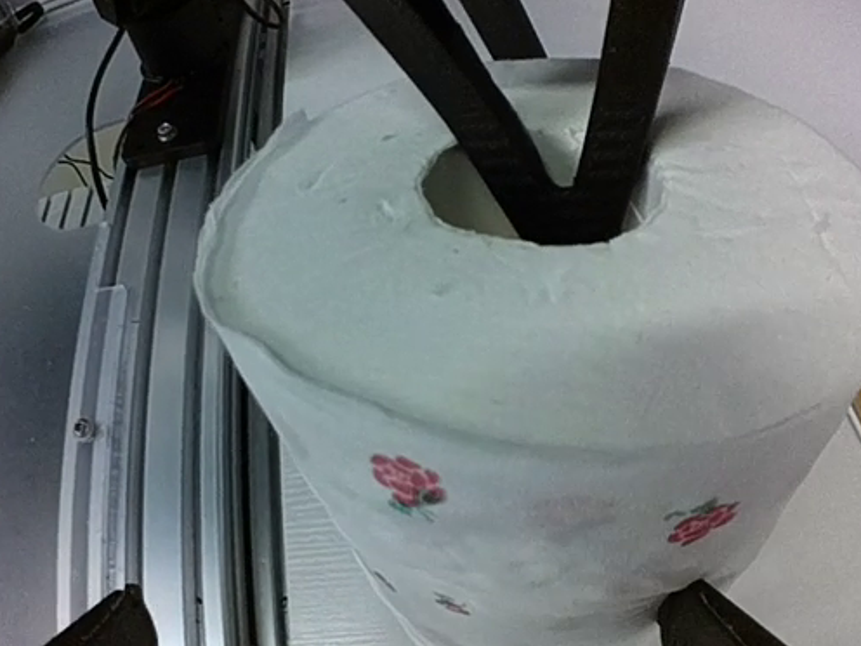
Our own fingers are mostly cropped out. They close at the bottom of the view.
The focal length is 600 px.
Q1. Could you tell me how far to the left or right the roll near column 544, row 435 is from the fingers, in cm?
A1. right 1.3 cm

